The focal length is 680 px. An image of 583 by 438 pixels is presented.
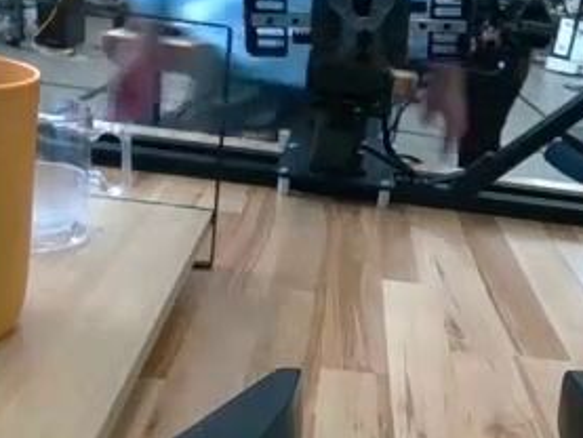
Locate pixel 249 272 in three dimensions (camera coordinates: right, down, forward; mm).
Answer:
(-31, 43, 543)

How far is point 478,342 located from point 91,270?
0.851 ft

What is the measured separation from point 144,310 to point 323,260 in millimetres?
228

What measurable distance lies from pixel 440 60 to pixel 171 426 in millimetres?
348

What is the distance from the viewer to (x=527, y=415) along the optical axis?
1.263 ft

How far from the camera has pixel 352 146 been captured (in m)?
0.745

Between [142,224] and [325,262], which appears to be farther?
[325,262]

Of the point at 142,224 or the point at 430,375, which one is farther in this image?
the point at 142,224

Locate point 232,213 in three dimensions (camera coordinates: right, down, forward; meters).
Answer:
(-0.053, -0.003, 0.664)

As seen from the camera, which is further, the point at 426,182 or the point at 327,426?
the point at 426,182

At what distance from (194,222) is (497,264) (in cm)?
27.5

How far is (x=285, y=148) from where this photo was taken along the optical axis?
2.607 ft

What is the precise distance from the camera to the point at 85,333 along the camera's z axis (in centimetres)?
34.7

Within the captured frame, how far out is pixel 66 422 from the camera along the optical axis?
27.5 cm

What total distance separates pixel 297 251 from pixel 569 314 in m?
0.233

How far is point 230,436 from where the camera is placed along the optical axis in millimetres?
79

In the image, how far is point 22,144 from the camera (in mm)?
310

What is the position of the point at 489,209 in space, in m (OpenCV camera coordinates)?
(0.222, -0.011, 0.747)

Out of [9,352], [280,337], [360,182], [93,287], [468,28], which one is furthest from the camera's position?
[360,182]

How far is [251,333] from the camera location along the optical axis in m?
0.453

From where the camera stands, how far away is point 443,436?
360 millimetres

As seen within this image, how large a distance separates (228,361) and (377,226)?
29.0 cm

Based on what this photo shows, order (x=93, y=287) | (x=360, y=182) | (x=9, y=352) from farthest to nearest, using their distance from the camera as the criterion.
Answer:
(x=360, y=182) > (x=93, y=287) > (x=9, y=352)
